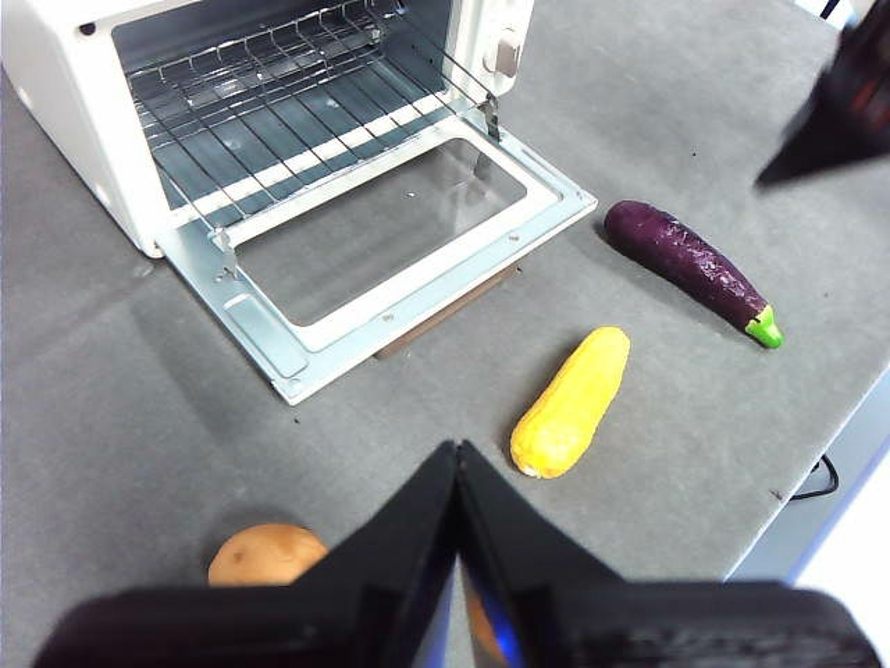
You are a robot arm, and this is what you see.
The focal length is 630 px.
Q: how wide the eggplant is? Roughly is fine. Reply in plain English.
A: Edge to edge, the eggplant spans 0.04 metres.
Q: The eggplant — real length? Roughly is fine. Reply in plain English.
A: The longest side of the eggplant is approximately 0.15 metres.
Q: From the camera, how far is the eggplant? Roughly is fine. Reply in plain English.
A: The camera is separated from the eggplant by 0.52 metres.
